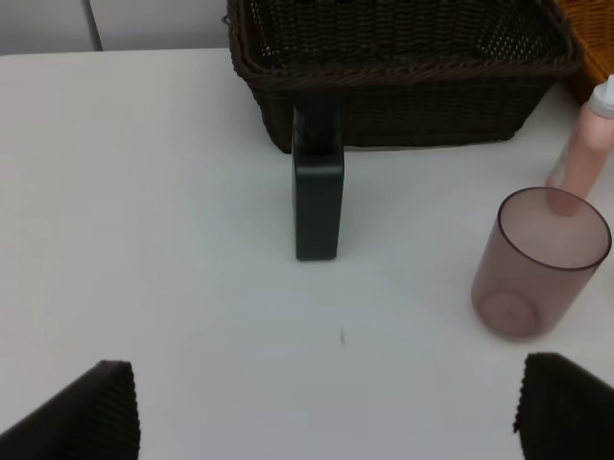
Question: width of the dark green pump bottle near column 318, row 196?
Answer: 0.03 m

Question: Can you estimate how wide the purplish cup near column 542, row 264 actually is?
Answer: 0.07 m

Question: What is the longest measurement of the purplish cup near column 542, row 264?
Answer: 0.11 m

